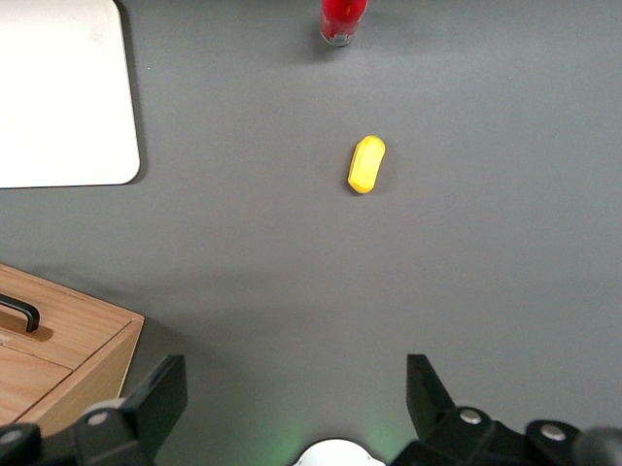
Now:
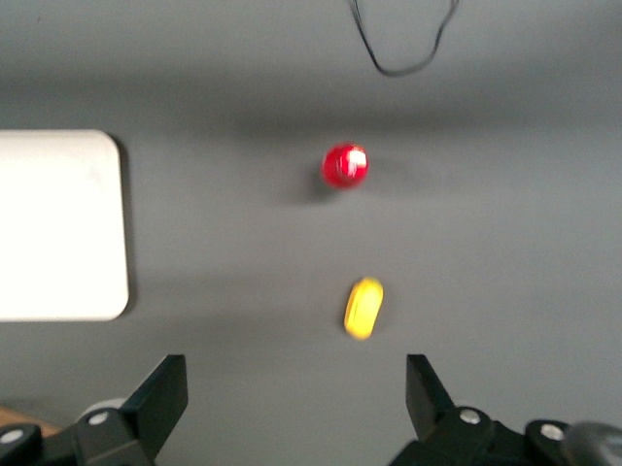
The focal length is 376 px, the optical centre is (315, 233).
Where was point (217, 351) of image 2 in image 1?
[227, 215]
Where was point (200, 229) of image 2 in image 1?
[205, 92]
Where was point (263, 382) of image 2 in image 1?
[272, 243]
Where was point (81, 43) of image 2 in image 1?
out of view
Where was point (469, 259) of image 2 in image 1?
[469, 116]
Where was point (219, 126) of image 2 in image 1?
out of view
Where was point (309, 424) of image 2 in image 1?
[317, 284]
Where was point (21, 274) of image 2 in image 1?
[35, 143]
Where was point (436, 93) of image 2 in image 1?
out of view
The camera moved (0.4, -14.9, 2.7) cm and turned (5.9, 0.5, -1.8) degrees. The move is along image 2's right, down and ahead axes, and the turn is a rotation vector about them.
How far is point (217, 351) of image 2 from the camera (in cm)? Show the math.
Same point in image 1: (227, 215)
Lens distortion: small
Corrected for the turn = (227, 215) rotated by (-5.9, -0.5, 1.8) degrees = (224, 251)
Parallax in y = 251 - 351 = -100 px
Pixels from centre = 251 - 233 = 18 px
Depth = (focal length * move down - pixels from centre * move ahead) / parallax = (376 * (-14.9) - 18 * 2.7) / (-100) = (-5602.4 - 48.6) / (-100) = -5651 / (-100) = 56.5 cm
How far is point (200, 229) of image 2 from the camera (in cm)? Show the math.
Same point in image 1: (205, 92)
Lens distortion: small
Corrected for the turn = (205, 92) rotated by (-5.9, -0.5, 1.8) degrees = (209, 131)
Parallax in y = 131 - 229 = -98 px
Pixels from centre = 131 - 233 = -102 px
Depth = (focal length * move down - pixels from centre * move ahead) / parallax = (376 * (-14.9) - (-102) * 2.7) / (-98) = (-5602.4 - (-275.4)) / (-98) = -5327 / (-98) = 54.4 cm
